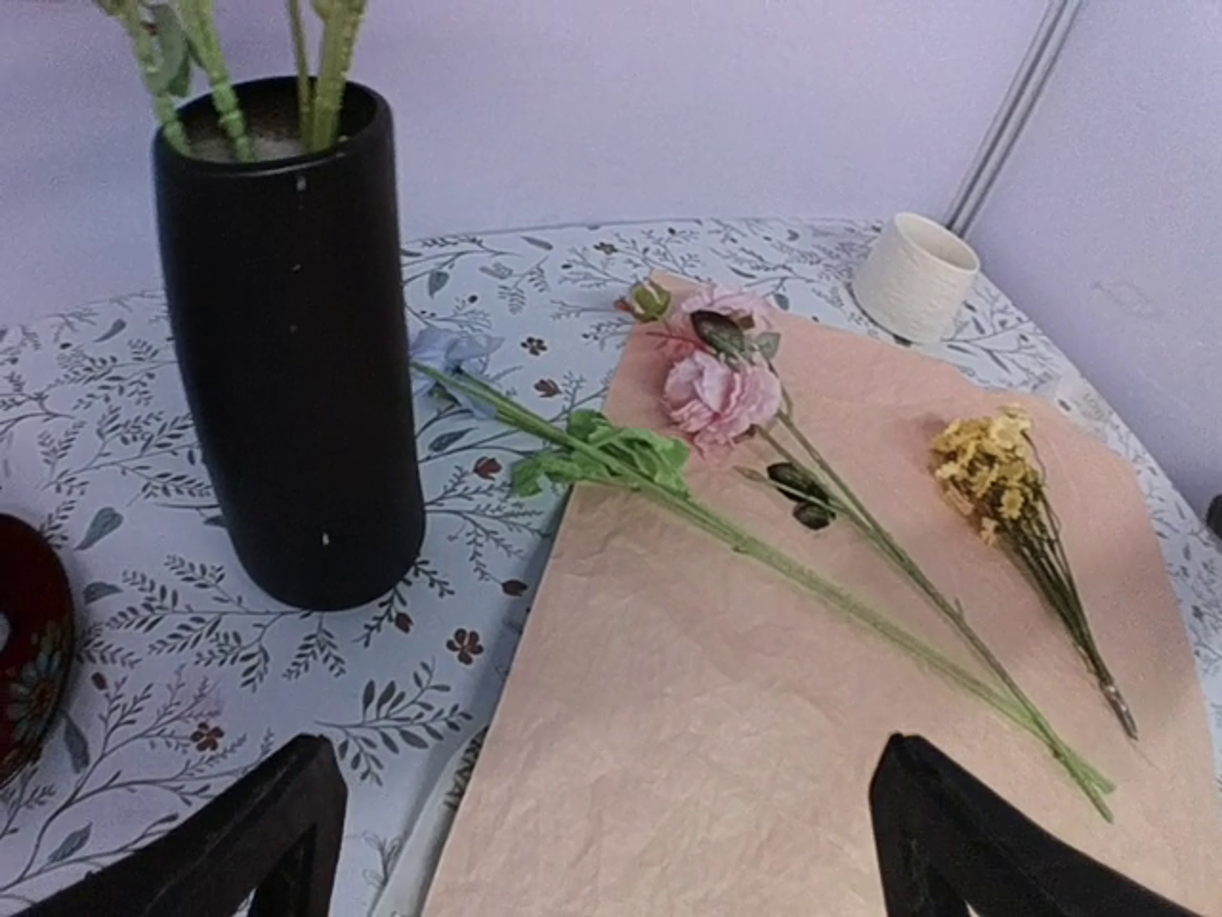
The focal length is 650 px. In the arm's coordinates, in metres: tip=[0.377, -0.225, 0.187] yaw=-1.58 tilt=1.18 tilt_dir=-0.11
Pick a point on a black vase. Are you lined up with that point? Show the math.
Black vase: pixel (281, 272)
Spot straight below the gripper: (511, 867)
Offset right in the image ≈ -0.087 m
Offset up in the image ≈ 0.111 m
Image right, in the arm's axes = (cos(yaw), sin(yaw)) = (cos(-1.58), sin(-1.58)) = (-0.009, -1.000)
Image up, in the arm's axes = (-sin(yaw), cos(yaw)) = (1.000, -0.009)
Move = offset right × image right + offset up × image up = -0.087 × (-0.009, -1.000) + 0.111 × (1.000, -0.009) = (0.112, 0.086) m
Goal = tip + move = (0.377, -0.225) + (0.112, 0.086) = (0.489, -0.139) m
Distance to move = √(0.112² + 0.086²) = 0.141 m
Lined up (within 0.02 m)? 0.141 ≥ 0.02, so no
